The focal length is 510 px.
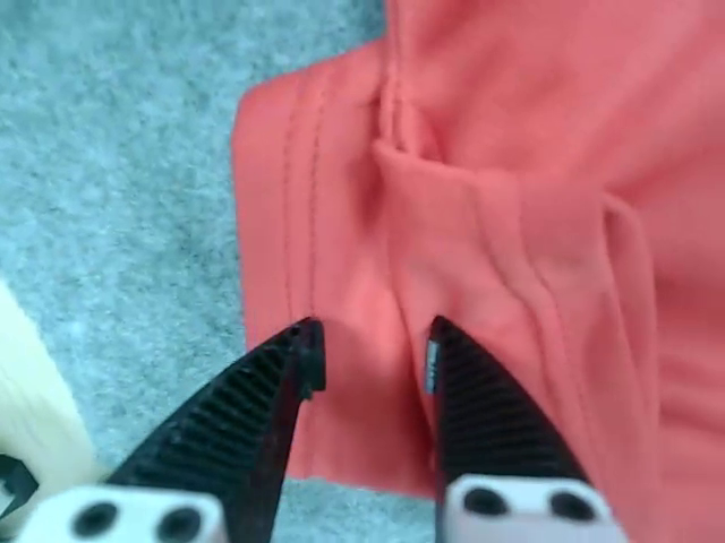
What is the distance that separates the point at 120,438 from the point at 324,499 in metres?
0.064

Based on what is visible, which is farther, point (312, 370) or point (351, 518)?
point (351, 518)

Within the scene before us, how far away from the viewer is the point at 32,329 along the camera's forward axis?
5.36 inches

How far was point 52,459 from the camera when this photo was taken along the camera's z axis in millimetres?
162

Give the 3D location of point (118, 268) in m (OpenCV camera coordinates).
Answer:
(-0.057, 0.001, 0.124)

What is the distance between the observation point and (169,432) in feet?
0.301

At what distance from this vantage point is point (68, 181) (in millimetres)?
114

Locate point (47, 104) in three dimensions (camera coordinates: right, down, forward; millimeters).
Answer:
(-63, -33, 106)

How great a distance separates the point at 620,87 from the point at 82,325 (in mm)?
141

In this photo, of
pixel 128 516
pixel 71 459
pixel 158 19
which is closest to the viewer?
pixel 128 516

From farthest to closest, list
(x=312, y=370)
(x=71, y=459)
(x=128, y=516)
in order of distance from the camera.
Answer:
(x=71, y=459) > (x=312, y=370) > (x=128, y=516)

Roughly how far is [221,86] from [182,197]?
0.087 feet

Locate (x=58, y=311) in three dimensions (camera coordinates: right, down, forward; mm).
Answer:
(-76, 12, 132)

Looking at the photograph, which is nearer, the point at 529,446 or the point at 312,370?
the point at 529,446

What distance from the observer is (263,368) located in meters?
0.108

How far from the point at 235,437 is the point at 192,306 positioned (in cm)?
4.5

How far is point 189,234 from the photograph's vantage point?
4.65 inches

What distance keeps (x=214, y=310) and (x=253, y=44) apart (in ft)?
0.208

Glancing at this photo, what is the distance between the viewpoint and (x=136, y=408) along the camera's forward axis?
0.147m

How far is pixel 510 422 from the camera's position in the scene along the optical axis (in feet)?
0.312

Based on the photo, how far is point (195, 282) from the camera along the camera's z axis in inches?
4.91

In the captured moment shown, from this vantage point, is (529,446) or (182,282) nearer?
(529,446)
